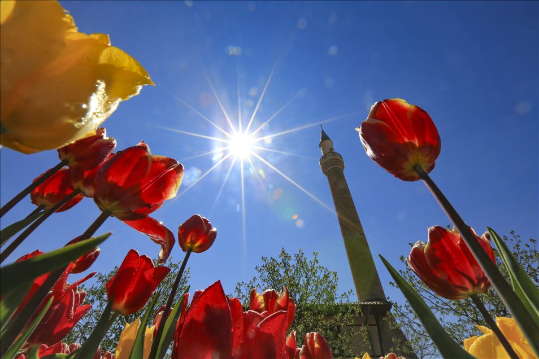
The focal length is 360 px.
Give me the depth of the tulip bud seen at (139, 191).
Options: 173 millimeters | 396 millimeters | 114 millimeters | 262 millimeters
262 millimeters

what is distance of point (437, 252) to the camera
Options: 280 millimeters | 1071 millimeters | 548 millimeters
280 millimeters

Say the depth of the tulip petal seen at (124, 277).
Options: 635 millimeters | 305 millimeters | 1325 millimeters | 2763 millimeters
305 millimeters

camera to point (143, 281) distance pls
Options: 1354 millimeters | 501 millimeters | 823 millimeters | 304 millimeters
304 millimeters

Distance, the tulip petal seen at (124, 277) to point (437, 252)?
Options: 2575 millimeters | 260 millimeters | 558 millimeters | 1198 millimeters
260 millimeters

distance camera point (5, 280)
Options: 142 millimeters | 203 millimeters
142 millimeters

